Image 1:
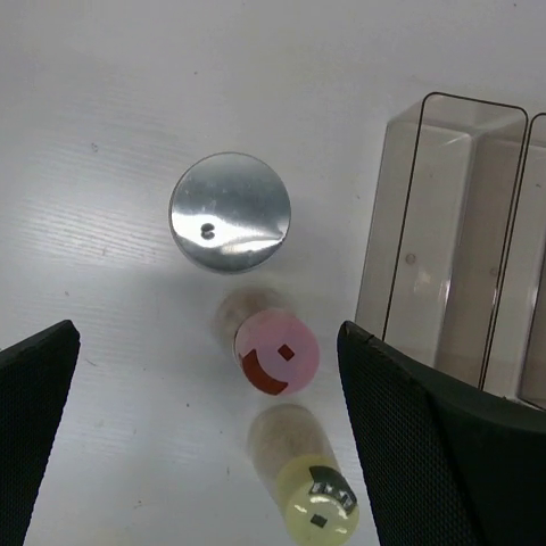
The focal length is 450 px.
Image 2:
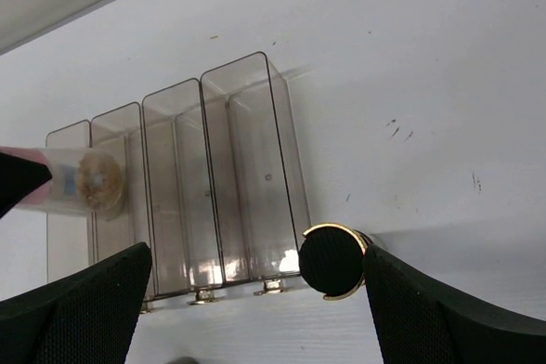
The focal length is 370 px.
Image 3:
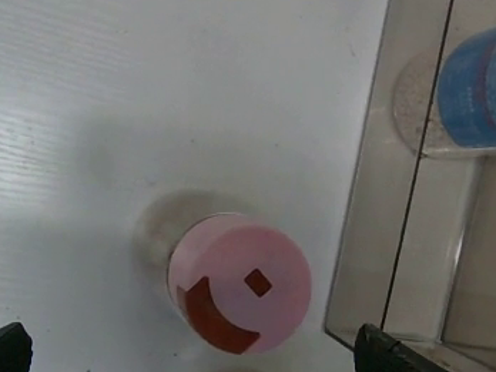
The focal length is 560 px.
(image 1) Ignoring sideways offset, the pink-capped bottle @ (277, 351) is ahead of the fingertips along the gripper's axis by 0.050m.
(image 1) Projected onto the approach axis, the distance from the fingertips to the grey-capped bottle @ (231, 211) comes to 0.076m.
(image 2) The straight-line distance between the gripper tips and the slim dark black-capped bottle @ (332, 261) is 0.069m.
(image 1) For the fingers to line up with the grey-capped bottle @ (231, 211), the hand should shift 0.009m to the right.
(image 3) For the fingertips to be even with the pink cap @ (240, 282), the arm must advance 0.037m.
